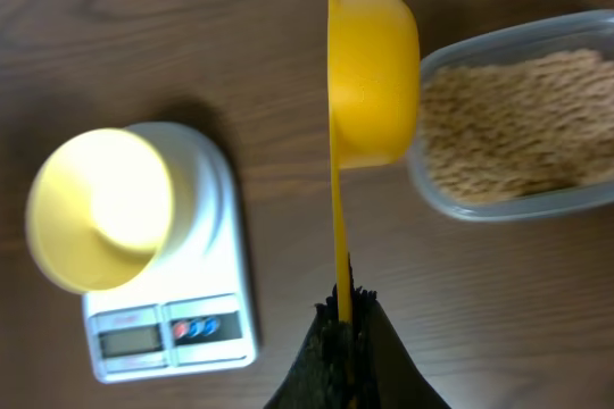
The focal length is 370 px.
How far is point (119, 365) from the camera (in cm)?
32.4
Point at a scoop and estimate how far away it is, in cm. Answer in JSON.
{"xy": [372, 26], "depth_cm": 11.4}
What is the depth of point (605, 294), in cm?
27.5
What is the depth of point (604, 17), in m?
0.226
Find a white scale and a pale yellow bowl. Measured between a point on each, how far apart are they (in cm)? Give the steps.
White scale: pixel (169, 328), depth ~ 31.6 cm
Pale yellow bowl: pixel (99, 214), depth ~ 30.7 cm
Gap in the image plane ~ 11.4 cm
Depth gap = 31.6 - 30.7 = 0.9 cm
Total distance = sqrt(gap in the image plane**2 + depth gap**2) = sqrt(11.4**2 + 0.9**2) = 11.4 cm
